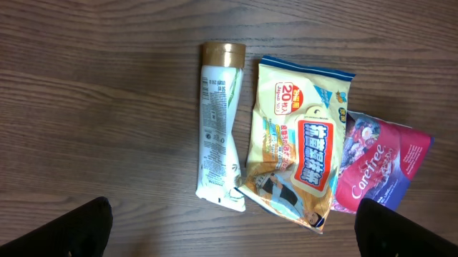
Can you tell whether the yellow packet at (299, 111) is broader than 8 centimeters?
yes

